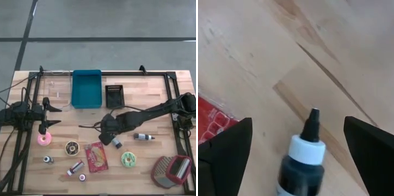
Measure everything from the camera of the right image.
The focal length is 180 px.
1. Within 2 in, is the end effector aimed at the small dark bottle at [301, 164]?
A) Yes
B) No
A
